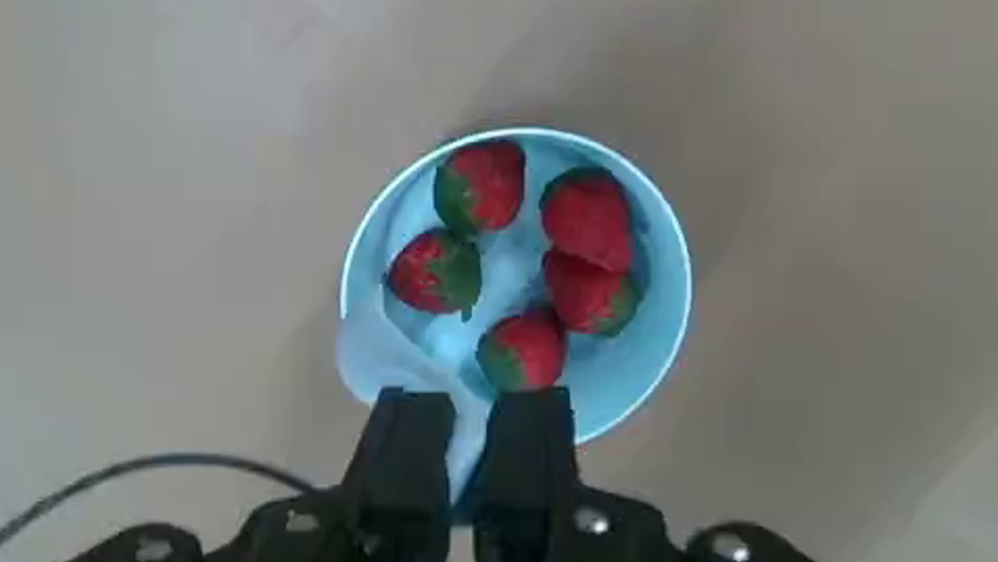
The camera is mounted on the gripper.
<question>For a two-finger grasp, how wide is the strawberry at pixel [481, 178]? Round it.</question>
<answer>about 3 cm</answer>
